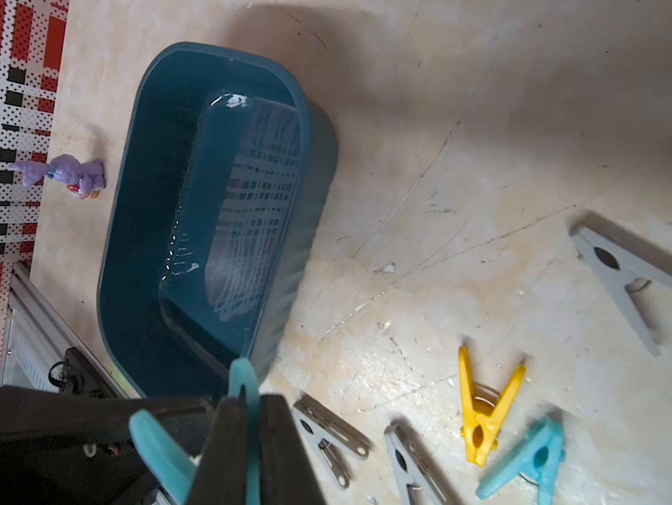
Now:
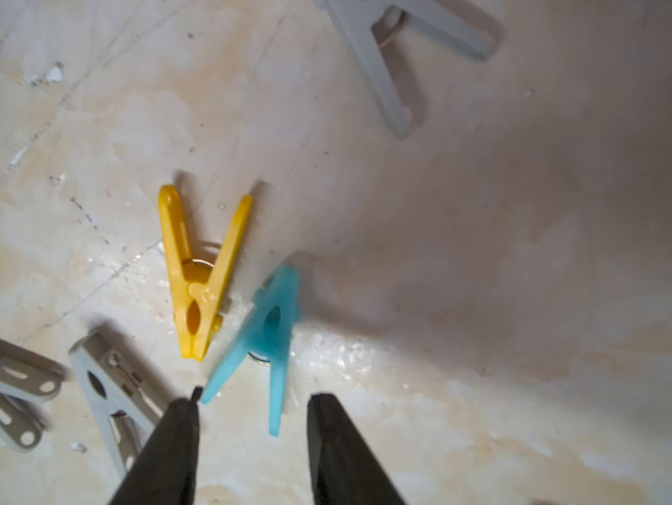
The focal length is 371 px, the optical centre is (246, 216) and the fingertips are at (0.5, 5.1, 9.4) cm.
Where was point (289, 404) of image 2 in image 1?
out of view
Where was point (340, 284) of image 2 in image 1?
[598, 444]
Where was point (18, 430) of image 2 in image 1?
[337, 474]
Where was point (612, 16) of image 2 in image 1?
out of view
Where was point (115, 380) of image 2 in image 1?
[414, 461]
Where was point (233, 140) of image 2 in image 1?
[511, 326]
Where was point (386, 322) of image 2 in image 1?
[646, 486]
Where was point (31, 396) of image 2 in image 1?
[352, 454]
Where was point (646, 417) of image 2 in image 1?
out of view
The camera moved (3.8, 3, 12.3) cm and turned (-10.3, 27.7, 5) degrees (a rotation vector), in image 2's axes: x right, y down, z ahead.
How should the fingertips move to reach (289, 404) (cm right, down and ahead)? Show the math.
Match in image 1: out of view, so can't triangulate
Depth ≈ 13.7 cm
Right of the camera ≈ 1.6 cm
Down from the camera ≈ 6.5 cm
Offset = (right, down, depth) - fingertips = (1.6, 6.5, 13.7) - (0.5, 5.1, 9.4) = (1.1, 1.4, 4.3) cm
Between the fingers? no
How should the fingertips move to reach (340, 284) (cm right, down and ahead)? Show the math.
Match in image 1: (598, 444)
Lens distortion: small, but non-square pixels can throw off triangulation
Depth ≈ 12.5 cm
Right of the camera ≈ 3.2 cm
Down from the camera ≈ 2.1 cm
Offset = (right, down, depth) - fingertips = (3.2, 2.1, 12.5) - (0.5, 5.1, 9.4) = (2.7, -3.0, 3.1) cm
Between the fingers? no
